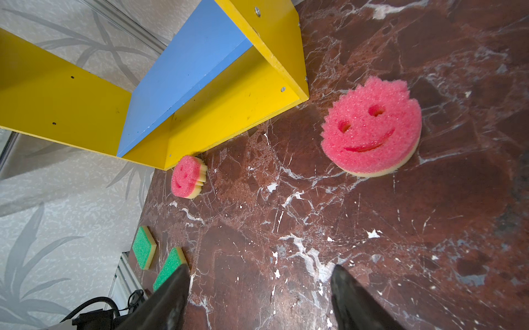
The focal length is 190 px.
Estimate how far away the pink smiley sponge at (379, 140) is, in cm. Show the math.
Real span ≈ 10.2 cm
Opposite edges: (348, 91), (397, 168)
Apparent span = √((397 - 348)² + (168 - 91)²) = 91 px
Depth = focal length × real span / apparent span = 190 × 10.2 / 91 = 21.3 cm
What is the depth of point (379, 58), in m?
0.256
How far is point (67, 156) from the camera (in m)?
0.570
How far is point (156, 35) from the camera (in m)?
0.668
